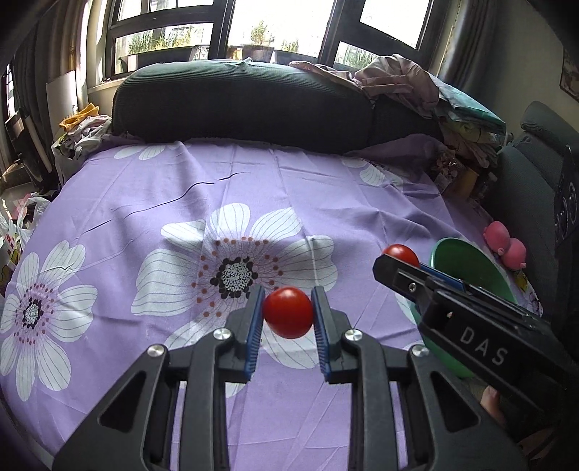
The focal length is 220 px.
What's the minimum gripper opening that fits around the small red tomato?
roughly 1.0 in

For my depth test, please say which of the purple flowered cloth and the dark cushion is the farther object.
The dark cushion lies farther out.

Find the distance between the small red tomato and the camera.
Estimated at 4.0 in.

